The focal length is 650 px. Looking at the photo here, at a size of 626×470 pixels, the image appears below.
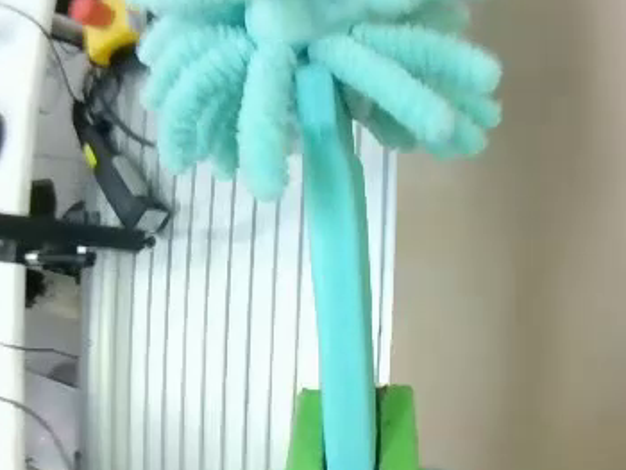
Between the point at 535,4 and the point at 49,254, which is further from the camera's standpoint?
the point at 49,254

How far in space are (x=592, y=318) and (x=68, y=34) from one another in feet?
2.330

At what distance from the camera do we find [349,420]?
0.111m

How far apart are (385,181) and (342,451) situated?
491 millimetres

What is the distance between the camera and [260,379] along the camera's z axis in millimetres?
648

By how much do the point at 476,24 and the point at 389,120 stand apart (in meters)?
0.340

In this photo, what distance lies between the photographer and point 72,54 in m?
0.800

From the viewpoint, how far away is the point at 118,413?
75.7 centimetres

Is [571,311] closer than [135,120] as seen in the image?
Yes

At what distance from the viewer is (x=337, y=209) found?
10.5cm

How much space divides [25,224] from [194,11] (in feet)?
1.458

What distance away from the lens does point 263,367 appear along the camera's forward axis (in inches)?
25.50

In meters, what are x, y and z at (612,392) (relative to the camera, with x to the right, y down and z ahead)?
(0.174, 0.091, 0.342)

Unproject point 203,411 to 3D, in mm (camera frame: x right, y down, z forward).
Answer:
(-121, 193, 686)

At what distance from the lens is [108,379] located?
0.770 meters

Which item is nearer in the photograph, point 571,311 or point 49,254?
point 571,311

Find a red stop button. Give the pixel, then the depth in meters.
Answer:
(92, 6), 0.716 meters

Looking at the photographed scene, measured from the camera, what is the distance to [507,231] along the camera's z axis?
15.24 inches
